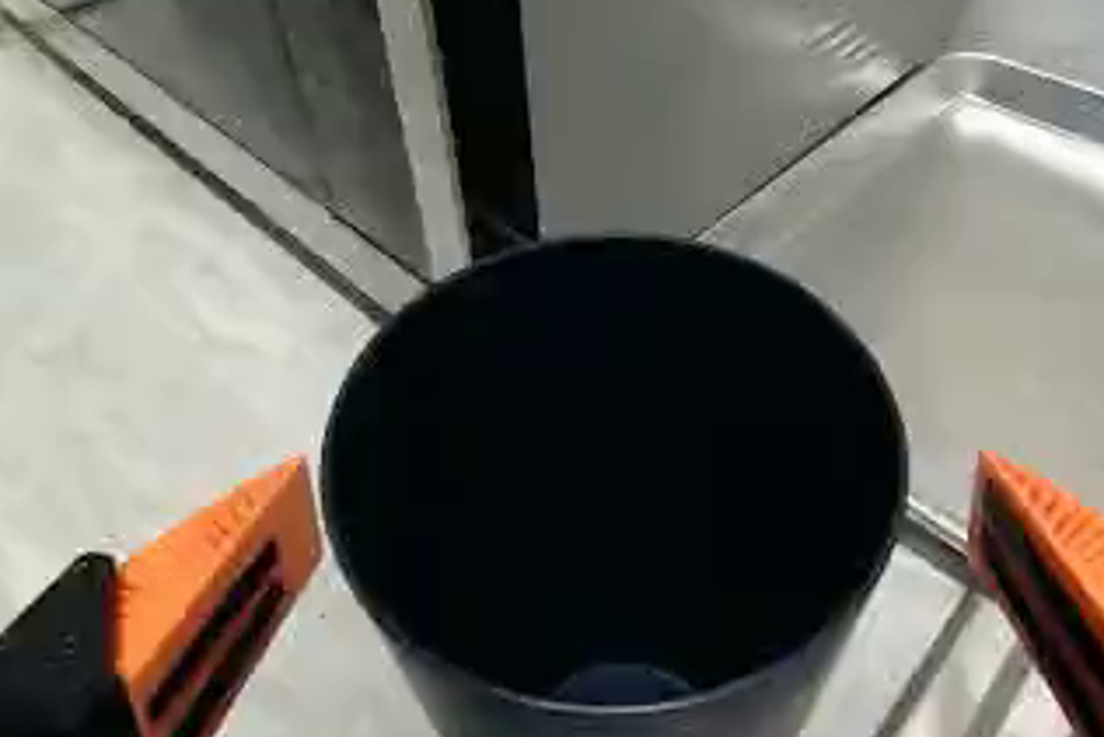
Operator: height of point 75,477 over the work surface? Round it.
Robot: Its height is 0cm.
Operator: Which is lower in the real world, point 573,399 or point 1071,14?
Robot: Point 1071,14 is lower.
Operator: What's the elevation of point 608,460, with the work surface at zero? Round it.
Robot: It's 11cm up.
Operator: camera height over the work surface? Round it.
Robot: The camera is at 27cm.
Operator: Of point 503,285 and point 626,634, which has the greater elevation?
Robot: Point 503,285 is higher.
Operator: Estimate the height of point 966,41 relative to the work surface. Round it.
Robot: Its height is 0cm.
